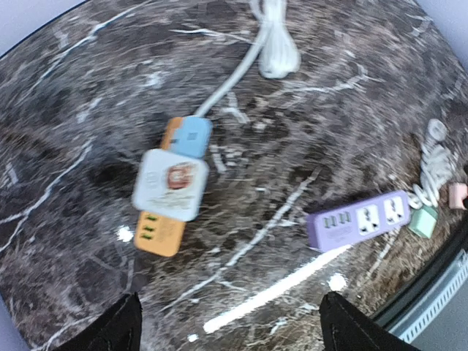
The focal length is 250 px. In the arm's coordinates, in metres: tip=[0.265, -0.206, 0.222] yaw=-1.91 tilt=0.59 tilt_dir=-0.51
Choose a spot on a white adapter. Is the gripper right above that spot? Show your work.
White adapter: at (172, 183)
Spot straight below the gripper: (213, 249)
Offset right in the image ≈ -0.039 m
Offset up in the image ≈ 0.069 m
Image right, in the arm's axes = (cos(yaw), sin(yaw)) = (cos(-1.91), sin(-1.91)) = (-0.333, -0.943)
Image up, in the arm's axes = (-sin(yaw), cos(yaw)) = (0.943, -0.333)
Move = offset right · image right + offset up · image up = -0.039 · (-0.333, -0.943) + 0.069 · (0.943, -0.333) = (0.078, 0.014) m
Target = tip + move = (0.265, -0.206) + (0.078, 0.014) = (0.343, -0.192) m
Length of the move = √(0.078² + 0.014²) = 0.079 m
Lined up (within 0.02 m)? 0.079 ≥ 0.02, so no
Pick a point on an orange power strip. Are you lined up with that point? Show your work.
Orange power strip: at (157, 234)
Spot straight below the gripper: (213, 249)
Offset right in the image ≈ -0.063 m
Offset up in the image ≈ 0.020 m
Image right, in the arm's axes = (cos(yaw), sin(yaw)) = (cos(-1.91), sin(-1.91)) = (-0.333, -0.943)
Image up, in the arm's axes = (-sin(yaw), cos(yaw)) = (0.943, -0.333)
Move = offset right · image right + offset up · image up = -0.063 · (-0.333, -0.943) + 0.020 · (0.943, -0.333) = (0.040, 0.053) m
Target = tip + move = (0.265, -0.206) + (0.040, 0.053) = (0.305, -0.153) m
Length of the move = √(0.040² + 0.053²) = 0.066 m
Lined up (within 0.02 m)? 0.066 ≥ 0.02, so no
